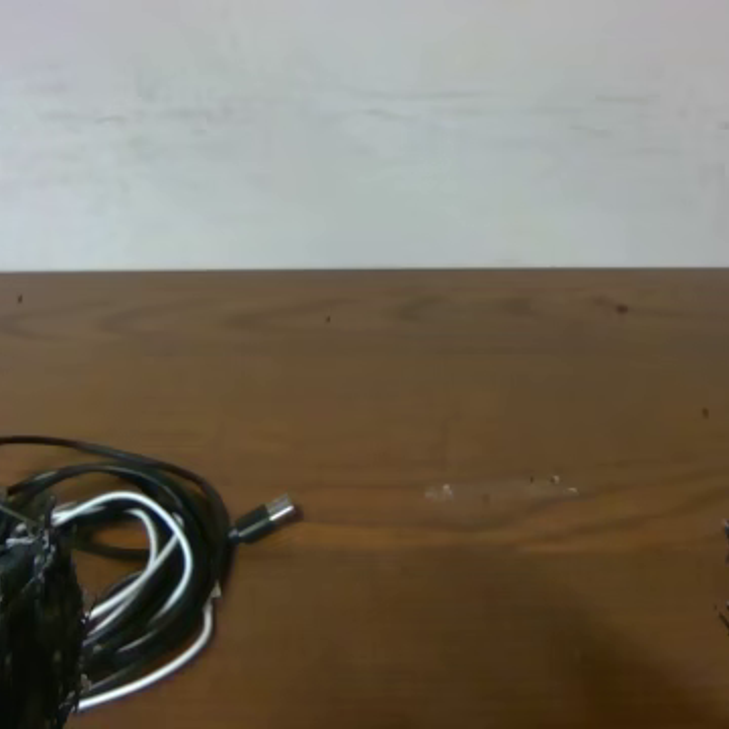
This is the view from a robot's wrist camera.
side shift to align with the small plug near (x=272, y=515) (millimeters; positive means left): 63
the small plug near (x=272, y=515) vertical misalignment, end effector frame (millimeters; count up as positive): -136
